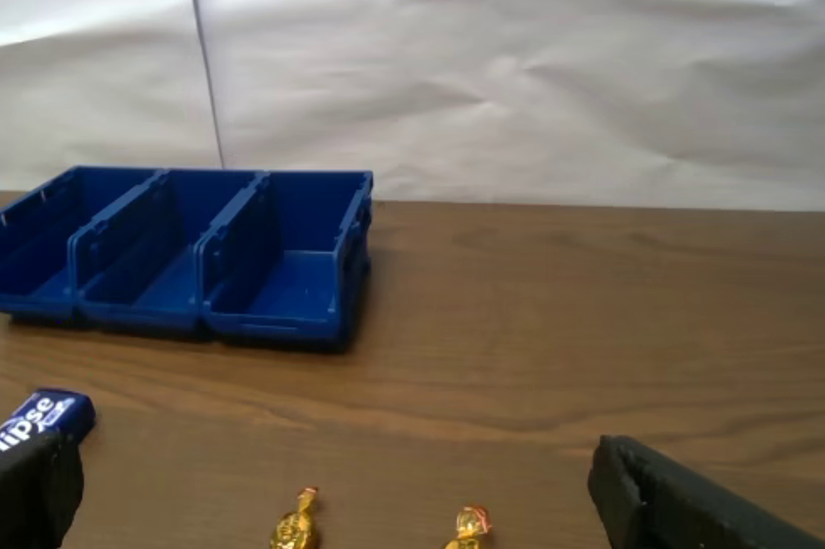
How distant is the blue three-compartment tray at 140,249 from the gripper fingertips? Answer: About 40.3 cm.
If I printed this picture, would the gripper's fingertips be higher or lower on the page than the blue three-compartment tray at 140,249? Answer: Lower.
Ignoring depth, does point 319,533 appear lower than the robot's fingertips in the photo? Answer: Yes.
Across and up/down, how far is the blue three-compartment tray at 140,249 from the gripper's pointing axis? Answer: Left by 17.6 cm, down by 13.1 cm.
